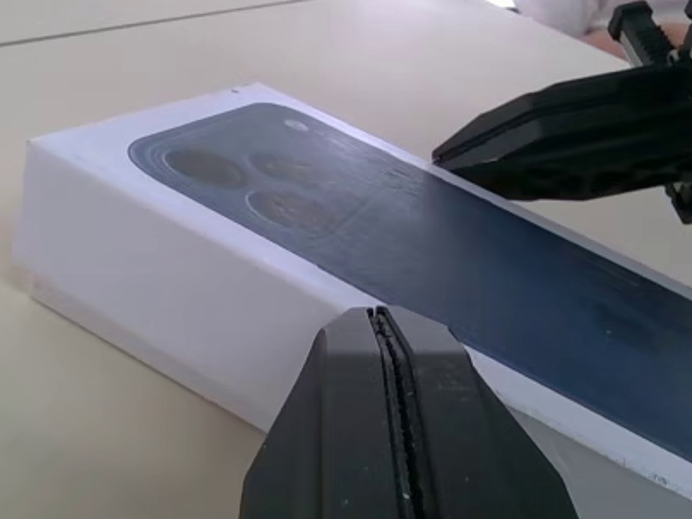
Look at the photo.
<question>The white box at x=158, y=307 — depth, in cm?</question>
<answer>About 12.5 cm</answer>
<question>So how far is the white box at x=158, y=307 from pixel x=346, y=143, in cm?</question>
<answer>About 7.8 cm</answer>
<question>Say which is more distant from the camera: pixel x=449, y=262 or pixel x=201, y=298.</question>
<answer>Pixel x=449, y=262</answer>
